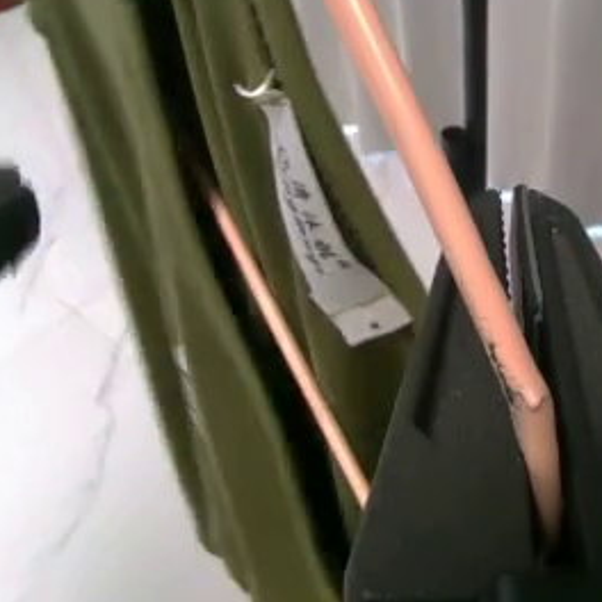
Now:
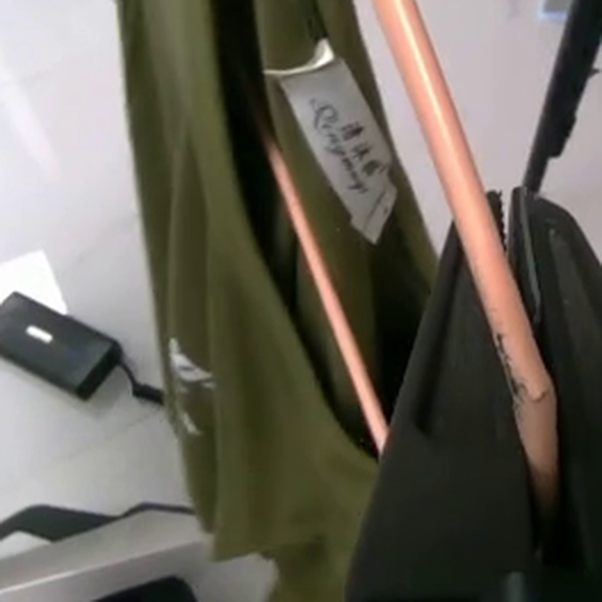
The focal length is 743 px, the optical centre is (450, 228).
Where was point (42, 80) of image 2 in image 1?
out of view
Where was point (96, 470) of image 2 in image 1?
out of view
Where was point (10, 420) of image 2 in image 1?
out of view
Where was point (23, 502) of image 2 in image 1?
out of view
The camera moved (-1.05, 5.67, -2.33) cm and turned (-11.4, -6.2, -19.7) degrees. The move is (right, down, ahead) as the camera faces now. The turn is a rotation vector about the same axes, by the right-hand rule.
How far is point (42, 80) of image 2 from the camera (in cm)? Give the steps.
In image 1: out of view, so can't triangulate
Estimated depth ≈ 149.0 cm
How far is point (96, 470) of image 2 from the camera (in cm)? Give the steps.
In image 1: out of view, so can't triangulate
Estimated depth ≈ 106.1 cm
